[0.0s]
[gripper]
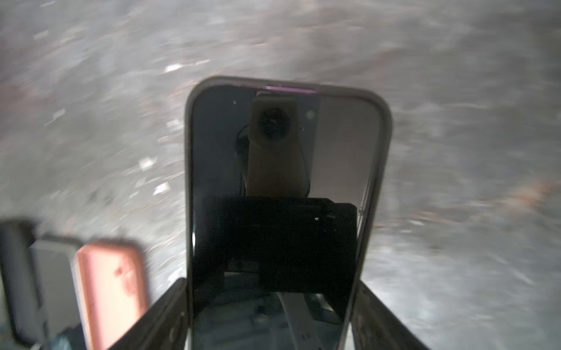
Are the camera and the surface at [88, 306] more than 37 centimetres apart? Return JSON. {"value": false}
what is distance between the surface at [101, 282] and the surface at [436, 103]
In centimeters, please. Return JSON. {"value_cm": 30.7}
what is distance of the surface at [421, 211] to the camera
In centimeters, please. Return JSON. {"value_cm": 11.4}
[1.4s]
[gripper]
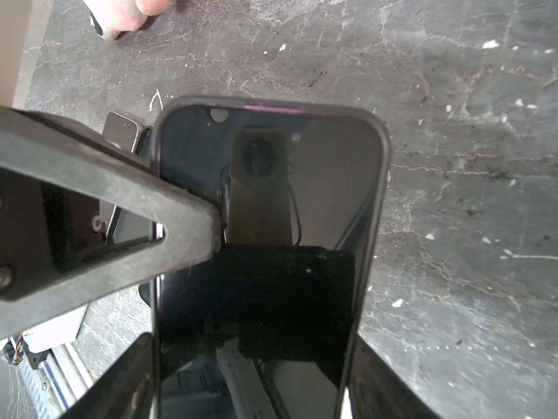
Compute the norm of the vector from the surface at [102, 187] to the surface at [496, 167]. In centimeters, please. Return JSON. {"value_cm": 19.8}
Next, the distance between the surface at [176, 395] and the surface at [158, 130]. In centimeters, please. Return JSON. {"value_cm": 8.4}
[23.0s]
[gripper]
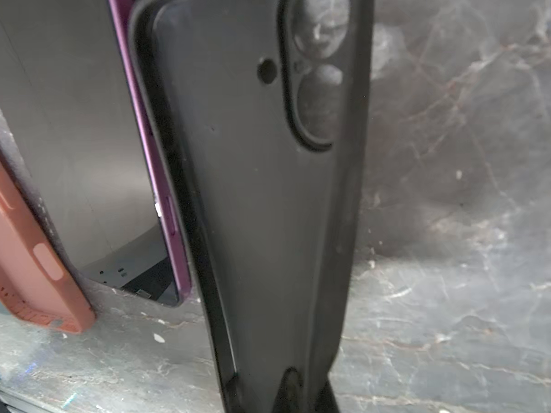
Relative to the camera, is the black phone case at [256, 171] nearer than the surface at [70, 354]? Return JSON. {"value": true}
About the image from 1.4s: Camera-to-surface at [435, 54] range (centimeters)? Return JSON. {"value_cm": 16.7}
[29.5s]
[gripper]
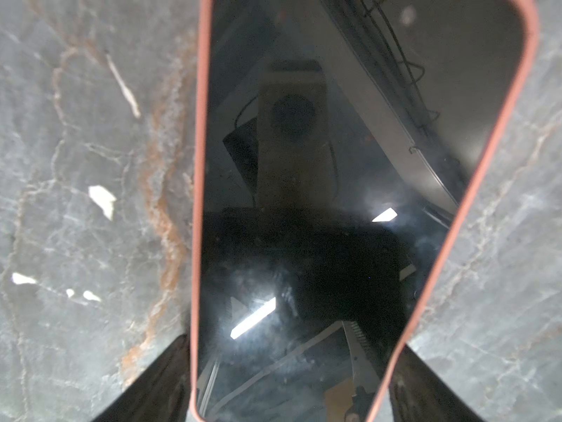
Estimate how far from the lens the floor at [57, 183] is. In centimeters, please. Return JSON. {"value_cm": 8.1}
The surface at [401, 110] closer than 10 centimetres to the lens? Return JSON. {"value": true}
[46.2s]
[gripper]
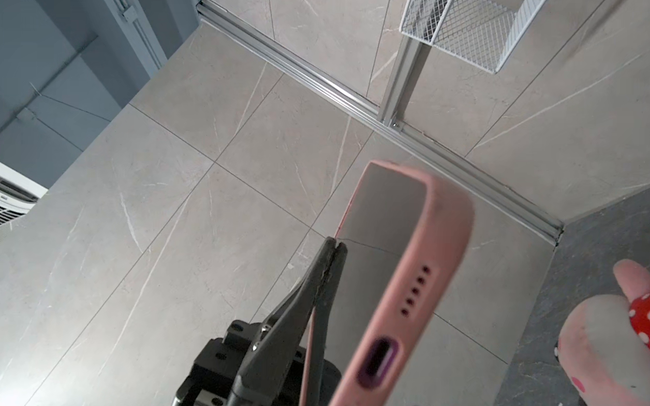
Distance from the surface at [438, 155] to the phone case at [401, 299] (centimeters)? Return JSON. {"value_cm": 74.1}
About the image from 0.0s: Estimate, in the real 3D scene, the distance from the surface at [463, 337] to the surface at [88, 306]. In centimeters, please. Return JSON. {"value_cm": 31.5}
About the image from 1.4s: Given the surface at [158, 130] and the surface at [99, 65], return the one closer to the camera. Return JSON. {"value": "surface at [158, 130]"}
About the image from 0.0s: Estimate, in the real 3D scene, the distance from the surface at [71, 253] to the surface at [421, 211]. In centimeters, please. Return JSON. {"value_cm": 31.5}
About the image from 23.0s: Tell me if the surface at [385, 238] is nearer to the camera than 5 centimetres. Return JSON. {"value": false}
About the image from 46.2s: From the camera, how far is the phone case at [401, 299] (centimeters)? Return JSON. {"value_cm": 6.6}
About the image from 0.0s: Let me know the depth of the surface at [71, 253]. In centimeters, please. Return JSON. {"value_cm": 20.5}
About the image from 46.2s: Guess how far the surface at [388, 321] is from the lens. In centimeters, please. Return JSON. {"value_cm": 6.7}
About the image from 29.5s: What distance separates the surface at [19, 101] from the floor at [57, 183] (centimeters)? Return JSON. {"value_cm": 2.3}
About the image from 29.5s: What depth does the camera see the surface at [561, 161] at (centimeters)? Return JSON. {"value_cm": 7.0}
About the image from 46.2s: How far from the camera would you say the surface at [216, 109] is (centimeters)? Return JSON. {"value_cm": 80.6}
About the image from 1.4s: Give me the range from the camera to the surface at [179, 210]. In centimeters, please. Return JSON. {"value_cm": 6.7}
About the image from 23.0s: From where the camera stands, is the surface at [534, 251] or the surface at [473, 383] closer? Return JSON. {"value": "surface at [534, 251]"}
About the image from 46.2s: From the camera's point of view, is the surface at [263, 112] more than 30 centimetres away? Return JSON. {"value": true}
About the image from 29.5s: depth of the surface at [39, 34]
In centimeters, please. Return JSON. {"value_cm": 6.7}
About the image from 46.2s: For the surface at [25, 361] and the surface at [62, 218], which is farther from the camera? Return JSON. {"value": "surface at [62, 218]"}
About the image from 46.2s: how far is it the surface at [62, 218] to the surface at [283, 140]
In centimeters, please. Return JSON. {"value_cm": 46.4}
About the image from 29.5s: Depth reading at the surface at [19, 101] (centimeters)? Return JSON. {"value_cm": 7.3}
